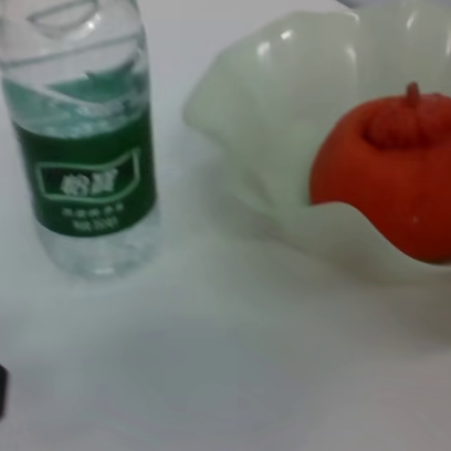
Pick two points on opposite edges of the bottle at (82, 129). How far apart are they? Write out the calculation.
Real size ≈ 5.5 cm
Edge pixels: (16, 134), (150, 125)
Apparent size = sqrt((150 - 16)^2 + (134 - 125)^2) = 134 px
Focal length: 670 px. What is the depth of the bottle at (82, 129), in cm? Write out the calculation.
Depth = focal length * real size / apparent size = 670 * 5.5 / 134 = 27.5 cm
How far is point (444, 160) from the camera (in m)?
0.287
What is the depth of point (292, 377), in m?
0.271
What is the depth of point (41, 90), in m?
0.252
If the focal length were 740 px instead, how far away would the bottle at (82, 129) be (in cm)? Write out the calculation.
Depth = focal length * real size / apparent size = 740 * 5.5 / 134 = 30.4 cm
